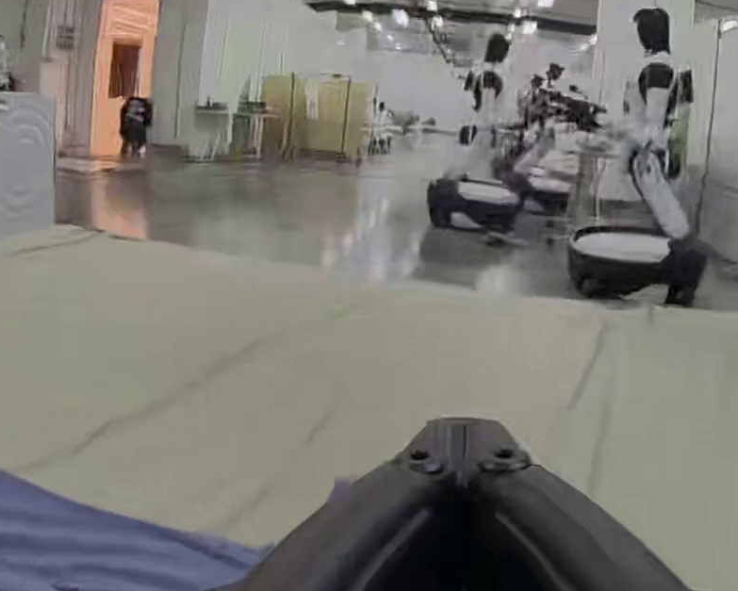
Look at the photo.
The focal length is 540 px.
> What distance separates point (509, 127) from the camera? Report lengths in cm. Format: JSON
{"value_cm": 379.1}
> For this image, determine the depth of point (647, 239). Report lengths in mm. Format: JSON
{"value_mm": 2417}
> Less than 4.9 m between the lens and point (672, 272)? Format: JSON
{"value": true}
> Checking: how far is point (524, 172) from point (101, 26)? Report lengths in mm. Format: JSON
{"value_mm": 6479}
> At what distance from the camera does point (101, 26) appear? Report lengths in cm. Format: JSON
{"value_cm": 674.6}
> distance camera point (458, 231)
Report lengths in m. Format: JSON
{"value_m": 4.130}
